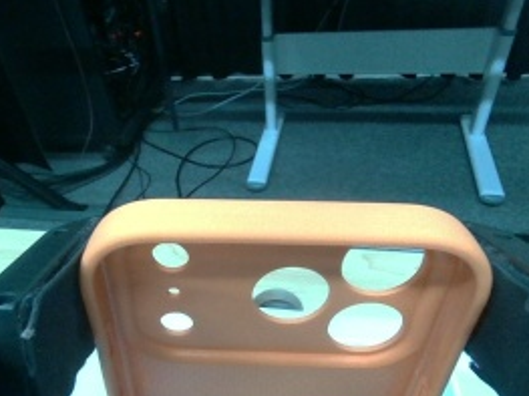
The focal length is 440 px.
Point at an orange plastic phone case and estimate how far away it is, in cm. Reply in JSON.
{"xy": [242, 382], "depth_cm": 9.8}
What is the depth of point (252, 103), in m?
1.984
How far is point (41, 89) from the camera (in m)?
1.464
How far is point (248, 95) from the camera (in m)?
2.041
